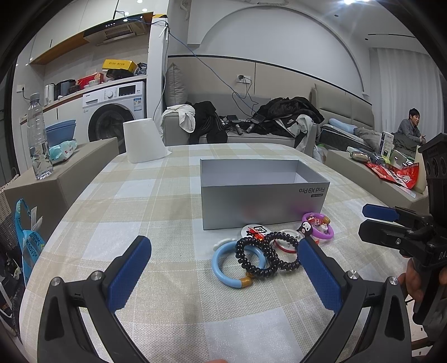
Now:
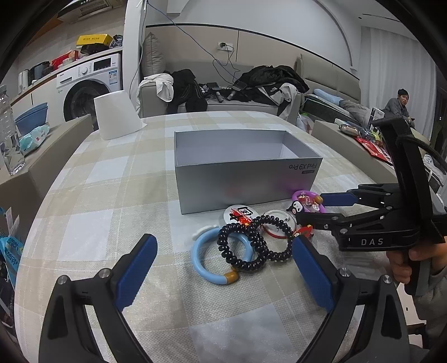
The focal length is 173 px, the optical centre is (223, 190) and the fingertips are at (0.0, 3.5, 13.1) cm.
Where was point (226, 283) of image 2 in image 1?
[240, 287]
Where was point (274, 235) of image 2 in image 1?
[286, 249]
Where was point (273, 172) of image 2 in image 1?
[286, 195]
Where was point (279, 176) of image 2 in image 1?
[291, 199]
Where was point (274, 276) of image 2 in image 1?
[284, 284]
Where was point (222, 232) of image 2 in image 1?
[239, 242]
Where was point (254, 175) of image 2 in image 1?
[269, 198]
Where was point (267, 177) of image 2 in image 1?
[280, 200]
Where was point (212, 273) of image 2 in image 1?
[229, 278]
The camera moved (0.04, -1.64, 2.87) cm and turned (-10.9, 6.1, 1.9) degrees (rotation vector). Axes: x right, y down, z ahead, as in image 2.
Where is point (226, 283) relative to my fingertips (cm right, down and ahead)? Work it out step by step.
Match in image 1: (240, 287)
Lens distortion: significant, but it mostly cancels in the depth
With the camera's turn undone = (240, 287) rotated by (10.9, -6.1, -1.9) degrees = (223, 247)
Disparity in y = 247 - 283 = -36 px
Pixels from centre = 247 - 190 = 57 px
Depth = (focal length * move down - pixels from centre * move ahead) / disparity = (173 * (-1.64) - 57 * 2.87) / (-36) = (-283.72 - 163.59) / (-36) = -447.31 / (-36) = 12.4 cm
Right of the camera: about 0.2 cm
Down from the camera: about 7.5 cm
Offset = (right, down, depth) - fingertips = (0.2, 7.5, 12.4) - (0.0, 3.5, 13.1) = (0.2, 4.0, -0.7) cm
Between the fingers? no
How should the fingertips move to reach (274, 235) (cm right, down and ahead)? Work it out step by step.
Match in image 1: (286, 249)
Lens distortion: too large to triangulate
Depth: about 17.4 cm
Right of the camera: about 5.5 cm
Down from the camera: about 4.7 cm
Offset = (right, down, depth) - fingertips = (5.5, 4.7, 17.4) - (0.0, 3.5, 13.1) = (5.5, 1.2, 4.3) cm
Between the fingers? no
